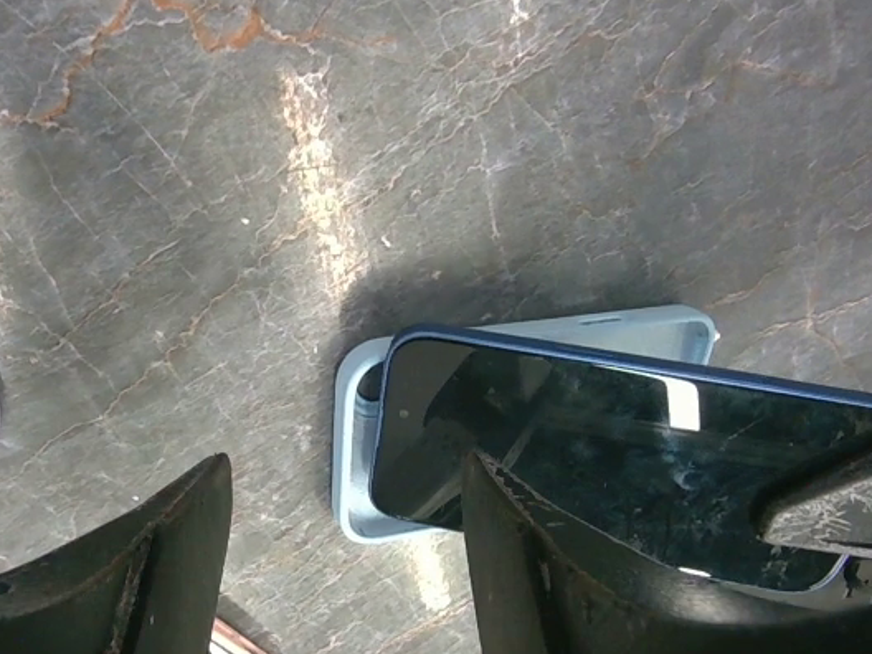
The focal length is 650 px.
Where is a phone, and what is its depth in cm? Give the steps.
Pixel: (661, 451)
Edges: (382, 416), (776, 484)
Size in pixels = sqrt((776 - 382)^2 + (484 - 416)^2) = 400 px
Real size: about 11.5 cm
Distance from the camera = focal length * real size / size in pixels = 650 * 11.5 / 400 = 18.7 cm
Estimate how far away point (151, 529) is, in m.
0.10
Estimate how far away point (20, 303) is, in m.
0.16
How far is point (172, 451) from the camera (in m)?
0.20
